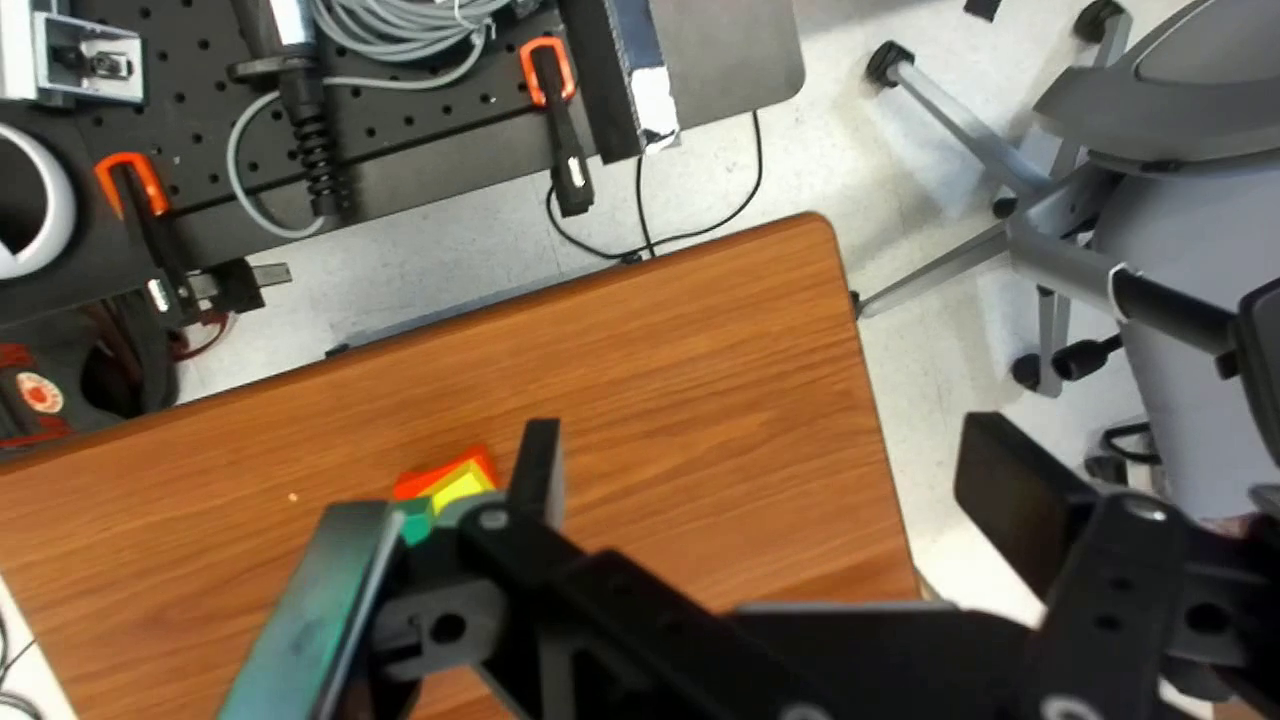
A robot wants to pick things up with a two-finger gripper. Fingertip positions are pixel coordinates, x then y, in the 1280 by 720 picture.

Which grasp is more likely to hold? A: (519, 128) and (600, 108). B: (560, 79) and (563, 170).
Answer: A

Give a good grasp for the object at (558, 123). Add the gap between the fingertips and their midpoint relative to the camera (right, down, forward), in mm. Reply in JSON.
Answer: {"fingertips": [[533, 131], [588, 117]], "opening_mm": 36, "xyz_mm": [-52, -152, 468]}

